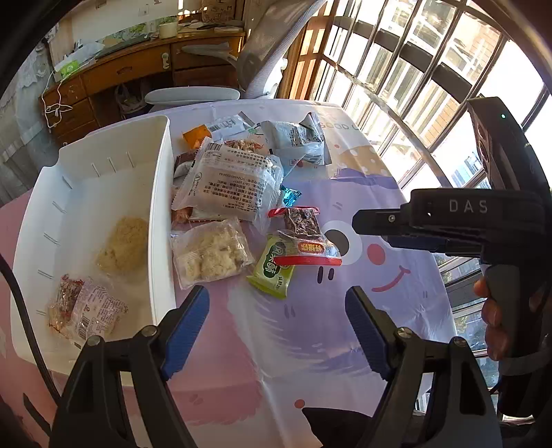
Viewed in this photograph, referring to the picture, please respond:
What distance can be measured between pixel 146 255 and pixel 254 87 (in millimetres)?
518

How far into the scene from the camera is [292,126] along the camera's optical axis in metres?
0.278

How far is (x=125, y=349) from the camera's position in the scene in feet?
0.202

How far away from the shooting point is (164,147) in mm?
216

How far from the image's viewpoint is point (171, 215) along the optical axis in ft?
0.842

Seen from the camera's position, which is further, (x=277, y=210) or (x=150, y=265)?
(x=277, y=210)

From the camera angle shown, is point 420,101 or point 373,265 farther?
point 420,101

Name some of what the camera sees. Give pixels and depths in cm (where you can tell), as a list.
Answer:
- white bin [162, 193]: 21.0 cm
- clear red-printed packet [86, 306]
- pale round snack [122, 246]: 20.4 cm

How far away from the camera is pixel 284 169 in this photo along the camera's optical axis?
30.0 centimetres

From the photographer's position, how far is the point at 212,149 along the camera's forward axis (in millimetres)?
244

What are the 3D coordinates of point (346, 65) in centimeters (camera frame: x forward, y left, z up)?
(51.4, -23.9, 56.3)

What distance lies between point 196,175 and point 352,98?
23.79 inches

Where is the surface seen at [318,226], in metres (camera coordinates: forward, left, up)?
(0.292, -0.061, 0.010)

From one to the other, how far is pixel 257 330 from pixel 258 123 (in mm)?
364

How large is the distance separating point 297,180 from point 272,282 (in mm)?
170

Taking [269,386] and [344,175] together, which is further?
[344,175]

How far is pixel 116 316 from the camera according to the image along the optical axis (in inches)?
6.85

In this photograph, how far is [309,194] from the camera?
31.5 centimetres
